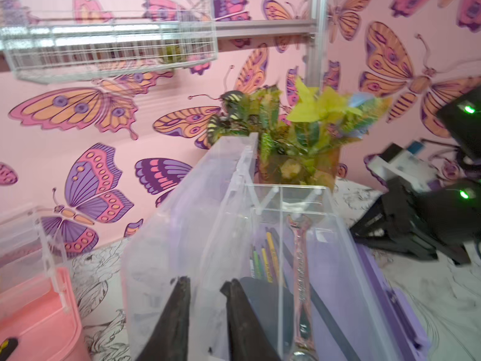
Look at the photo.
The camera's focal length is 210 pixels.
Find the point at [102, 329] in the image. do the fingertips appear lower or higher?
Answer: Higher.
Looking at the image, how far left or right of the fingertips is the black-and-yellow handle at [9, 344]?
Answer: Left 28.4 cm.
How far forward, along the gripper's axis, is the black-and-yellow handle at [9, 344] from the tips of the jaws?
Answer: 9.5 cm.
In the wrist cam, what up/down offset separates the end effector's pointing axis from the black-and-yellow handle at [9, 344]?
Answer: Down 24.9 cm.
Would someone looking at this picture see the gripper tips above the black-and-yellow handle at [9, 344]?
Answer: Yes.
